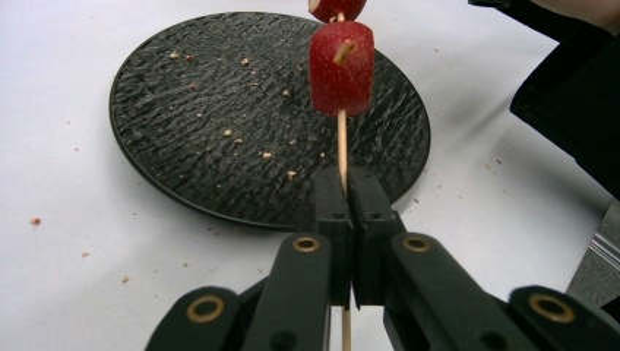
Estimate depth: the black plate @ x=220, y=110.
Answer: 21.1 cm
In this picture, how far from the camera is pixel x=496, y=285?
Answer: 18.1 cm
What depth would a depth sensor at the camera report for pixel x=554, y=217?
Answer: 22.2 cm
